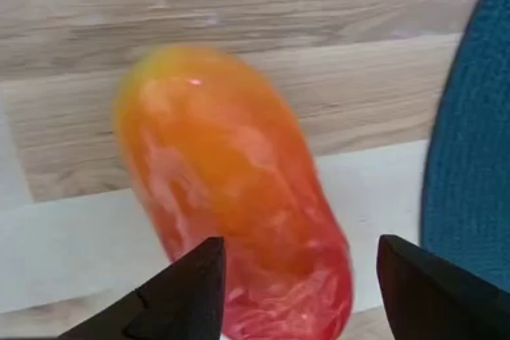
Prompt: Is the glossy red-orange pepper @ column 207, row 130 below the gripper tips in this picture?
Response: No.

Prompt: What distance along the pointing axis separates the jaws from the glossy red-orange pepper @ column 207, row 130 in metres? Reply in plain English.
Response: To be level with the glossy red-orange pepper, the gripper must still advance 0.023 meters.

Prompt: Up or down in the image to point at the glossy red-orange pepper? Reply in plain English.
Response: To point straight at the glossy red-orange pepper, the robot's hand shifts in its camera picture up.

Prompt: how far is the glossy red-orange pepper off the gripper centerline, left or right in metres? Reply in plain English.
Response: The lateral shift required before the jaws line up with the glossy red-orange pepper is 0.026 meters to the left.

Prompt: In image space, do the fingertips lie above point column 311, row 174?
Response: No.

